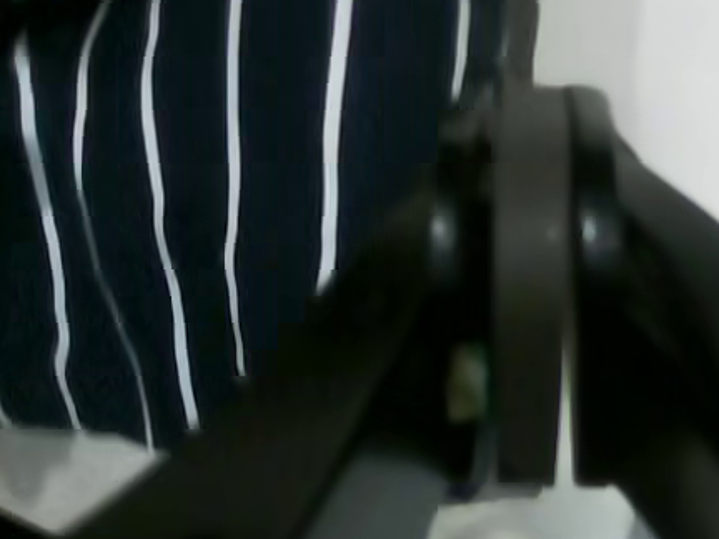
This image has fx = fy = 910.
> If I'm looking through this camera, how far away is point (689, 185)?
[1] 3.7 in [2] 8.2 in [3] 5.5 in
2
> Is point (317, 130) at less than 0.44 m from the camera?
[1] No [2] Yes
2
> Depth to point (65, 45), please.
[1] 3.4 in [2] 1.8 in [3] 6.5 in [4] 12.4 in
4
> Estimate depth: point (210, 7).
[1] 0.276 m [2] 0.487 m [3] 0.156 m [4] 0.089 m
1
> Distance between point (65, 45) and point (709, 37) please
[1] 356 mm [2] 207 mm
2
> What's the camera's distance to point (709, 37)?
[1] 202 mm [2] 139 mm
1
